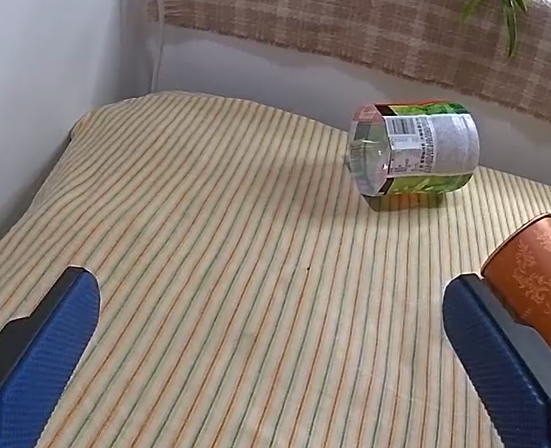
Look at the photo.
What's the camera's distance to the surface at column 314, row 62? Answer in a sentence. -> From the lens, the surface at column 314, row 62 is about 48.6 centimetres away.
what's the real distance the surface at column 305, row 411 to the surface at column 11, row 160
Answer in a sentence. -> From the surface at column 305, row 411 to the surface at column 11, row 160 it is 31.5 centimetres.
Along the viewing direction, how far away is the surface at column 444, row 222? Answer in a sentence. -> The camera is separated from the surface at column 444, row 222 by 38.9 centimetres.
is the surface at column 11, row 160 more distant from the lens than the surface at column 71, row 443
True or false? -> true
How far does the camera sit from the surface at column 305, row 411? Answer in a sentence. -> The surface at column 305, row 411 is at a depth of 24.5 centimetres.
Are the camera and the surface at column 224, row 374 less than 54 centimetres apart? True or false? -> true
Estimate how far from the lens the surface at column 388, row 342 is. Answer in a sentence. -> Looking through the camera, the surface at column 388, row 342 is about 28.9 centimetres away.
